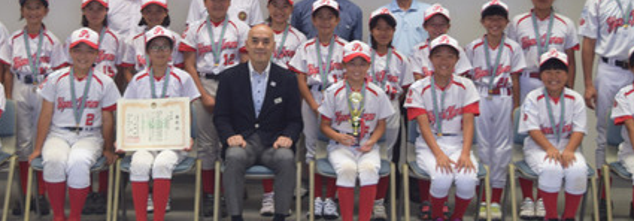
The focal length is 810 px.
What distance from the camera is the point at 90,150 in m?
5.09

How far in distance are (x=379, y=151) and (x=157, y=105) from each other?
1.48 metres

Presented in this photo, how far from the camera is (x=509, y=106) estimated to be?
18.5 ft

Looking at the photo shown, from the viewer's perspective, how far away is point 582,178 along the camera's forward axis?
5105 millimetres

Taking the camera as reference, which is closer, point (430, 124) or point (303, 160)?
point (430, 124)

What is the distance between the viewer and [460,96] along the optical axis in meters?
5.31

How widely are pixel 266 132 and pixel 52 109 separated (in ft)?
4.63

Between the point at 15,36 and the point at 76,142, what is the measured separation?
1069mm

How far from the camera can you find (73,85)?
523 centimetres

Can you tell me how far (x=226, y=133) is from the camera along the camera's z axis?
5.15 m

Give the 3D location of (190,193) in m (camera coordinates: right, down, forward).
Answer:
(-1.02, 0.67, 6.52)

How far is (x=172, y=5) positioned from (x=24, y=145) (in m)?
1.85

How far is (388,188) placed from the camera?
585cm

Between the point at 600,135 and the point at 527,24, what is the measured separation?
2.98 ft

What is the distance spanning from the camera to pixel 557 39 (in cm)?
572

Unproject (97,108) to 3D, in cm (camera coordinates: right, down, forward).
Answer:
(-144, -1, 529)

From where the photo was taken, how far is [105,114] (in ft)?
17.3

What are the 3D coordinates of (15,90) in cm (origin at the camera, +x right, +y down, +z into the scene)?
(-217, -14, 575)

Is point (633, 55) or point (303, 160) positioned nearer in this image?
point (633, 55)

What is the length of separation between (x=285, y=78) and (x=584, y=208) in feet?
7.09
